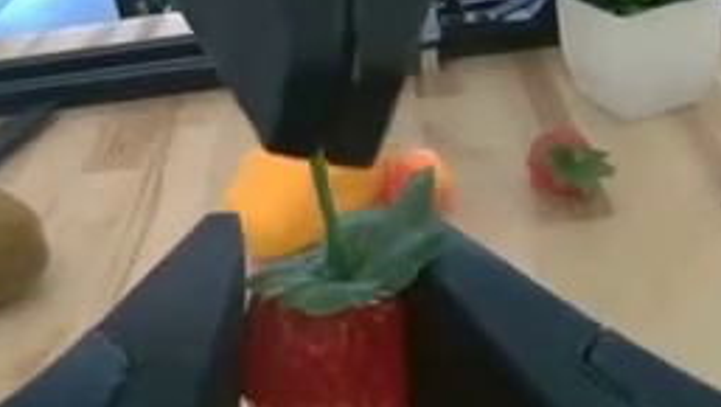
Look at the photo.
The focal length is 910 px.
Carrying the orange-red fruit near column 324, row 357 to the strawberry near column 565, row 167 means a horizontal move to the right in the frame.
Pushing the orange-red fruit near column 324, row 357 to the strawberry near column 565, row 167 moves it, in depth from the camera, farther
